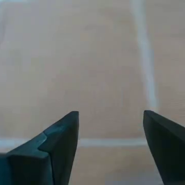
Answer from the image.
depth of the salmon-pink towel @ (85, 67)
16.4 centimetres
Find the gripper displacement, left-right and up-down in the camera view, that aligns it with the salmon-pink towel @ (85, 67).
2.2 centimetres to the left, 2.2 centimetres up
